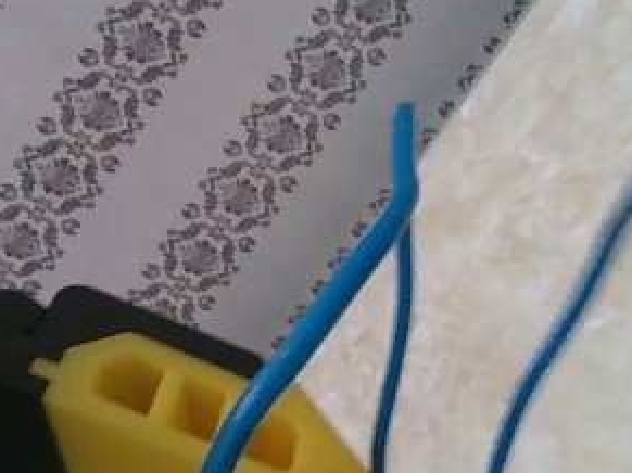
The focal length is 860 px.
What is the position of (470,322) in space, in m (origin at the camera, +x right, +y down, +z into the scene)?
(0.087, 0.050, 0.513)

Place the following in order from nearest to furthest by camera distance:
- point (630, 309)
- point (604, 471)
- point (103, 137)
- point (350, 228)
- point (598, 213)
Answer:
point (604, 471) < point (630, 309) < point (598, 213) < point (103, 137) < point (350, 228)

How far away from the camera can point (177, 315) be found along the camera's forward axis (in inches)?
27.92

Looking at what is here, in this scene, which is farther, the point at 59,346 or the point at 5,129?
the point at 5,129

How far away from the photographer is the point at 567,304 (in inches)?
18.17

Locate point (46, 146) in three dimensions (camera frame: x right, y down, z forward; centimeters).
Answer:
(-20.3, -6.9, 62.8)

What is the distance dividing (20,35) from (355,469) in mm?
541

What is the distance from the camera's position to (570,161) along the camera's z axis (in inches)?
20.34

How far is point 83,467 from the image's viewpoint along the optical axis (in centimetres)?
13.3

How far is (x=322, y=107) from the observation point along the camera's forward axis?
692mm

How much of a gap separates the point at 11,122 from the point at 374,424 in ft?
1.11

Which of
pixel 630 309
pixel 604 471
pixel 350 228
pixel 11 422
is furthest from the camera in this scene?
pixel 350 228

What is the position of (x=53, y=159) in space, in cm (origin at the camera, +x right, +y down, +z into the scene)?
(-19.9, -5.9, 63.2)

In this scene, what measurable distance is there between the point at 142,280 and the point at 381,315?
21.2 cm

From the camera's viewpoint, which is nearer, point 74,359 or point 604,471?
point 74,359

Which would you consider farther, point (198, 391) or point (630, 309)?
point (630, 309)

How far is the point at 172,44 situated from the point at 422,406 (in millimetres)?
321

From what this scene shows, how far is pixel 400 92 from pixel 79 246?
0.933 ft

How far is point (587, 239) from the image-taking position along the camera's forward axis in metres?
0.47

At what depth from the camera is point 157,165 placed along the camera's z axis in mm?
662

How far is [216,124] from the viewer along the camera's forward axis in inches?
26.31

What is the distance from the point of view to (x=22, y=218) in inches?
25.14

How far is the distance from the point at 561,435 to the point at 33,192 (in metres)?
0.41
